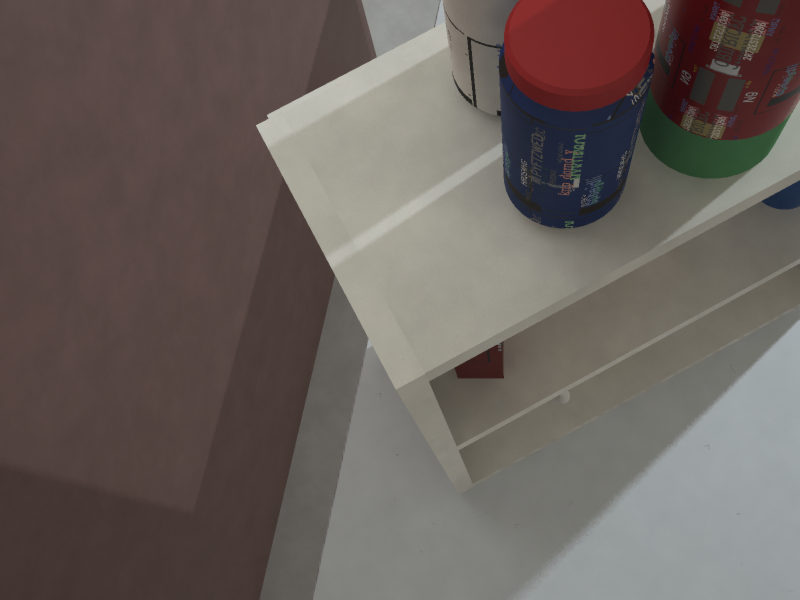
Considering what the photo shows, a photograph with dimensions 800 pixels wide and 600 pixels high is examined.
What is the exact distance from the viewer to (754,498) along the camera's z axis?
0.812m

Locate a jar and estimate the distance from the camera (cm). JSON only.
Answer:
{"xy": [572, 104], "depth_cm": 33.2}

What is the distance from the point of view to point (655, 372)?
85.2 cm

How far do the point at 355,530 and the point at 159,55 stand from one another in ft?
1.833

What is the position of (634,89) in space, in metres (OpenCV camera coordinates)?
(0.099, -0.089, 0.341)

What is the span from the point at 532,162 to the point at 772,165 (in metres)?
0.151

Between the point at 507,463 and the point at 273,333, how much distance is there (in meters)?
0.619

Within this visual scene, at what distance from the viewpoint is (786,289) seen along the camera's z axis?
86.3cm

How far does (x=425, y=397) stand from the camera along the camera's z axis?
46.5 centimetres

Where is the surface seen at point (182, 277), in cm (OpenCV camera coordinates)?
(-27.2, -2.8, 100.6)

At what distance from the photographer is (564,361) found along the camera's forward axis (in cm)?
64.4

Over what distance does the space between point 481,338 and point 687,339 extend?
505 mm

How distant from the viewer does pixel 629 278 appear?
660 millimetres

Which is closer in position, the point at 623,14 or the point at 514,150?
the point at 623,14

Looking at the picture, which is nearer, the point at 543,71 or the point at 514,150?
the point at 543,71

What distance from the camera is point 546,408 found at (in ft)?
2.805

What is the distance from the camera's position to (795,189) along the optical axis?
0.619m

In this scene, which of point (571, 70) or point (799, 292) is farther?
point (799, 292)
